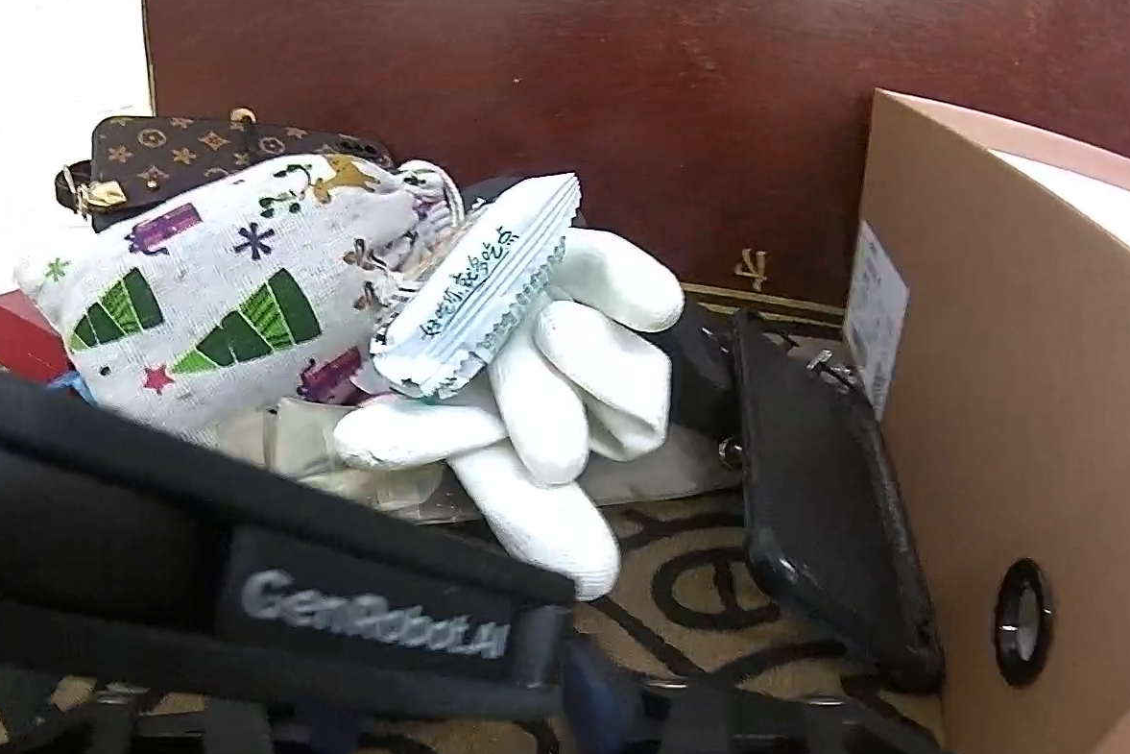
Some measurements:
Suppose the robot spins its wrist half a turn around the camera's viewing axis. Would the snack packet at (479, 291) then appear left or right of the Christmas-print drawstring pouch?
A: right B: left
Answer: B
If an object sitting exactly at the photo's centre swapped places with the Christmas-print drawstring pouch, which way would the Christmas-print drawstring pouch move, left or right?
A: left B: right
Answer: B
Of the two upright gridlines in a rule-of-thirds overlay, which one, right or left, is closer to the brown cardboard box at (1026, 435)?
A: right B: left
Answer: A
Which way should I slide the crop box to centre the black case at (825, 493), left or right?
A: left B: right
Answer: B
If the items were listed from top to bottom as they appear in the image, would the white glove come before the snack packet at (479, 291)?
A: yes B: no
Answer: B
